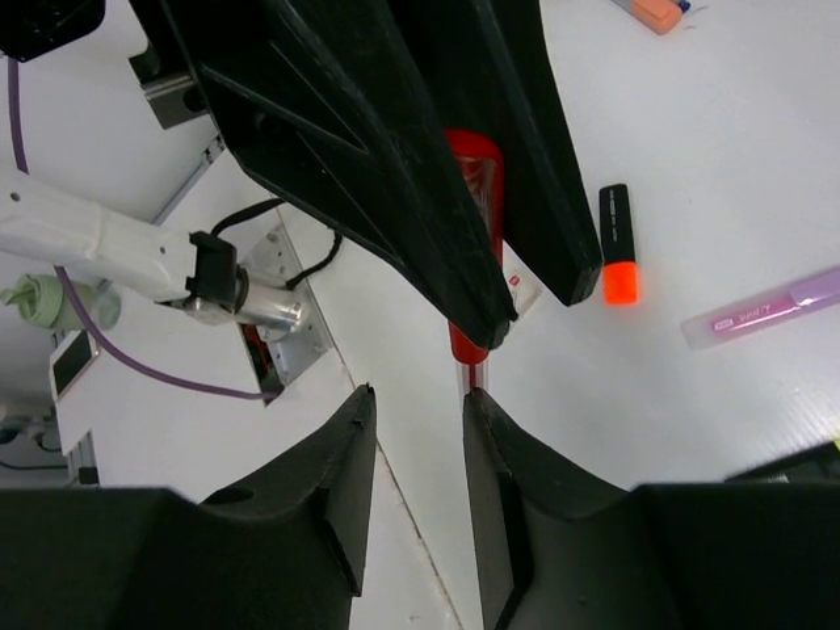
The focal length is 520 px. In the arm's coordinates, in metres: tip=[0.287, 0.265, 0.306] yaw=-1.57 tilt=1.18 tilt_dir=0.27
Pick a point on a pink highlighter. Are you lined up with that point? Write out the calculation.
Pink highlighter: at (811, 294)
Going straight down, the gripper lands at: (637, 428)
Offset right in the picture ≈ 0.126 m
Offset up in the picture ≈ 0.087 m
Picture right, in the arm's axes = (cos(yaw), sin(yaw)) = (cos(-1.57), sin(-1.57)) = (0.001, -1.000)
Picture up, in the arm's axes = (-sin(yaw), cos(yaw)) = (1.000, 0.001)
Move = offset right * picture right + offset up * picture up = 0.126 * (0.001, -1.000) + 0.087 * (1.000, 0.001) = (0.087, -0.126) m
Target = tip + move = (0.287, 0.265) + (0.087, -0.126) = (0.374, 0.139) m
Distance to move = sqrt(0.087^2 + (-0.126)^2) = 0.153 m
Lined up (within 0.02 m)? 0.153 >= 0.02, so no
